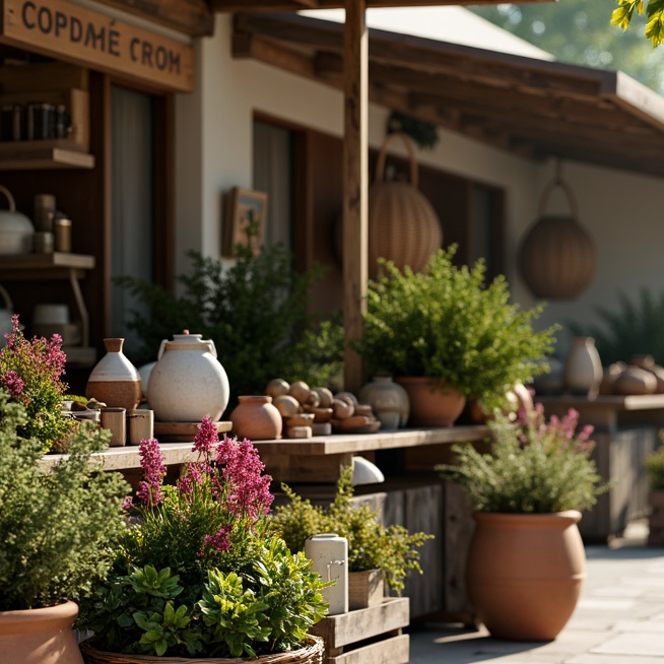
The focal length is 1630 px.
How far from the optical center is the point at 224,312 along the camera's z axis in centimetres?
775

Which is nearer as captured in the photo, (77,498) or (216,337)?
(77,498)

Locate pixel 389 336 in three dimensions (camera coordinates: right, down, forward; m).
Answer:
(0.27, 0.02, 7.76)

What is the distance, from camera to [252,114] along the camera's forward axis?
370 inches

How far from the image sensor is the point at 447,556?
7.55 meters

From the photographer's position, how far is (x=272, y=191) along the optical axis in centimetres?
1010

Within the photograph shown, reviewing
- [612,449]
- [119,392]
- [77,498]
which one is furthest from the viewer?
[612,449]

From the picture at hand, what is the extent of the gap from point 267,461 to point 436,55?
12.0ft

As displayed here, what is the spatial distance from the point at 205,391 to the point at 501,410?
99.1 inches

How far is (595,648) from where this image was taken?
7.05 m

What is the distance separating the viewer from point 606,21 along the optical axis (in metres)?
48.6

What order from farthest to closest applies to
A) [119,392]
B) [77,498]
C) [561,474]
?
[561,474] > [119,392] > [77,498]

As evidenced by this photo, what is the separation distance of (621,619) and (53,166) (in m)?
3.49

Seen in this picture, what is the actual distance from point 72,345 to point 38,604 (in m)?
3.86

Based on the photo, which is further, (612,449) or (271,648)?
(612,449)

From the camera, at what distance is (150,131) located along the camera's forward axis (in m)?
8.62

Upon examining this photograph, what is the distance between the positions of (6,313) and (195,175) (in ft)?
4.88

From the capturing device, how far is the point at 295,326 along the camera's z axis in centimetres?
985

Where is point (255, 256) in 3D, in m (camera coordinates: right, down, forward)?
(-0.43, -0.43, 9.24)

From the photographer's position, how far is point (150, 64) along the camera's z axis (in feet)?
26.5

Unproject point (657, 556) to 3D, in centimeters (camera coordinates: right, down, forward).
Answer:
(213, 147, 1062)

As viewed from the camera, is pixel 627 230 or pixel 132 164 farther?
pixel 627 230

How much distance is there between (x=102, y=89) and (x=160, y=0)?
0.52 meters
